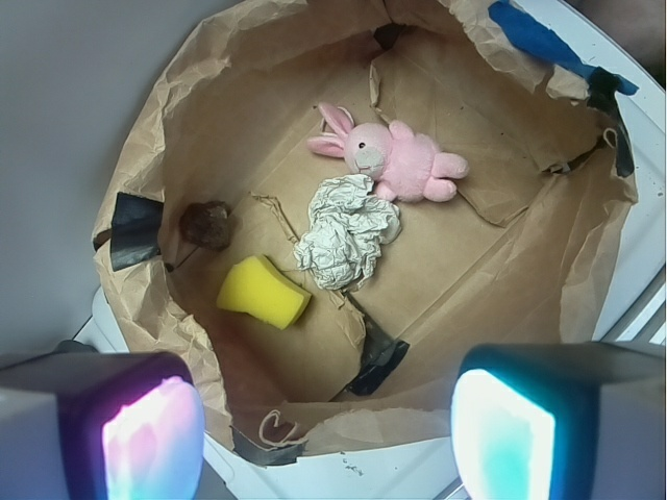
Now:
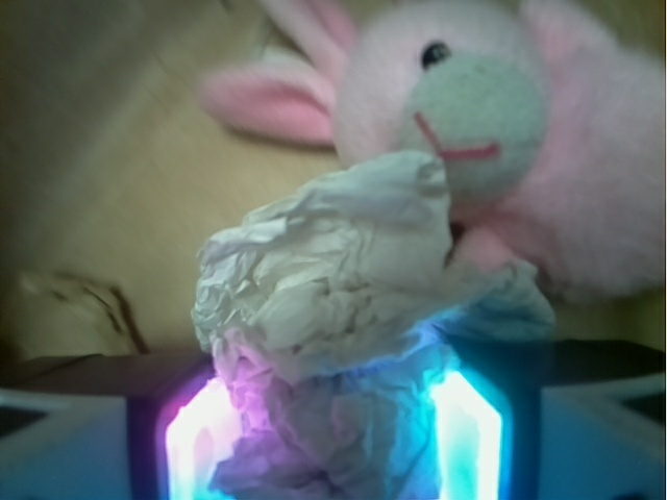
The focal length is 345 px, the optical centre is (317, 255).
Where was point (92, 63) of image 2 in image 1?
[271, 127]
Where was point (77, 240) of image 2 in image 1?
[263, 183]
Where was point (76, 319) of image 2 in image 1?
[262, 207]
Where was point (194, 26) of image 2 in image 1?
[303, 115]
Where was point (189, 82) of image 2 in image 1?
[301, 134]
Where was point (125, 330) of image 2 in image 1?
[279, 211]
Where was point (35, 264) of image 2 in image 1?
[248, 190]
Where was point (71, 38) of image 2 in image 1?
[265, 119]
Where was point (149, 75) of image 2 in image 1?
[288, 131]
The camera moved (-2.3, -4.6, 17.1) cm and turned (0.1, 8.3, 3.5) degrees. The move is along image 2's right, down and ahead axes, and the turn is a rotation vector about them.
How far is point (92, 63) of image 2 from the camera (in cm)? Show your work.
In image 1: (271, 127)
Lens distortion: too large to triangulate
Depth by eye: about 7.6 cm
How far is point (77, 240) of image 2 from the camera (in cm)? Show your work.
In image 1: (263, 183)
Lens distortion: too large to triangulate
Depth by eye: about 7.9 cm
